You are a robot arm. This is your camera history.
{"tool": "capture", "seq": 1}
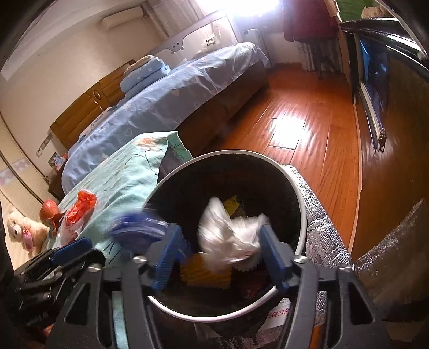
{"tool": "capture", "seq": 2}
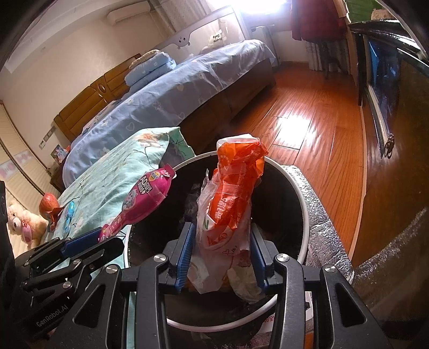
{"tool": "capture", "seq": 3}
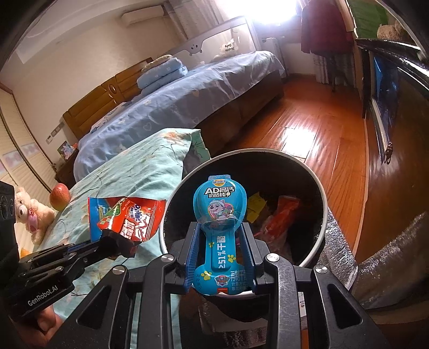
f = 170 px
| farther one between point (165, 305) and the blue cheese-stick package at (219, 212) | The blue cheese-stick package at (219, 212) |
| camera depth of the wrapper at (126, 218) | 12.1 centimeters |
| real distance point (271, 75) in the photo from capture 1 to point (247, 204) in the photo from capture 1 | 203.9 centimeters |
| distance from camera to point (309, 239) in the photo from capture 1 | 32.2 centimeters |
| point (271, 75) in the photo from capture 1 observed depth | 162.4 centimeters |
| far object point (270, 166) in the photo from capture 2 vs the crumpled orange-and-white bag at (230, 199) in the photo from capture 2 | Point (270, 166) in the photo from capture 2 |
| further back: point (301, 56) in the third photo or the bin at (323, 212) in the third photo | Point (301, 56) in the third photo |
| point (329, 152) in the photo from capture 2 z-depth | 68.5 centimeters |
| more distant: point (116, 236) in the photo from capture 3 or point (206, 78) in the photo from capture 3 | Point (206, 78) in the photo from capture 3 |
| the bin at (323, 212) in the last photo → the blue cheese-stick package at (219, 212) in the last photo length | 10.5 centimeters |
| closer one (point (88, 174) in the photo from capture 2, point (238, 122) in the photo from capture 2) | Point (88, 174) in the photo from capture 2 |
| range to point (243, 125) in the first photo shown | 110.2 centimeters |
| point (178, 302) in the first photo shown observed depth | 13.9 centimeters |
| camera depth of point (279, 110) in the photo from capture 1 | 107.8 centimeters |
